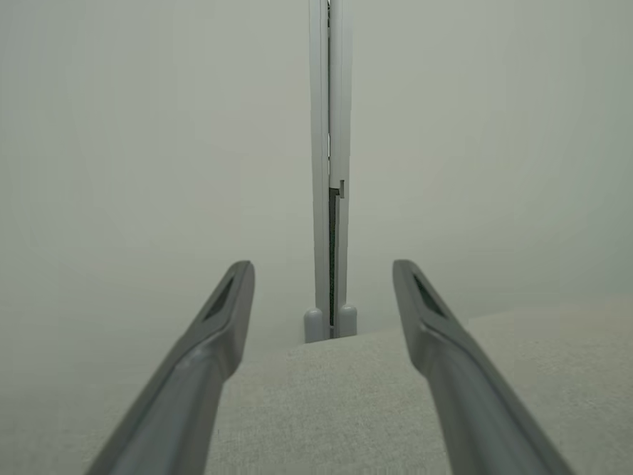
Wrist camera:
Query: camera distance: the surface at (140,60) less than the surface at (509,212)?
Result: yes
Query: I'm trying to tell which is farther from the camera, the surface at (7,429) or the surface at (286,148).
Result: surface at (286,148)
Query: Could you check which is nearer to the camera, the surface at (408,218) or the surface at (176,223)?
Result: surface at (176,223)
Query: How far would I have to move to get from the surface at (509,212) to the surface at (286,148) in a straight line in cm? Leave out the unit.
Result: 50.5
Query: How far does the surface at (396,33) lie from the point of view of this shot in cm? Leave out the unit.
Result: 59.6
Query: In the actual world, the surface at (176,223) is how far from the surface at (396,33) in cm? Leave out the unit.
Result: 50.0
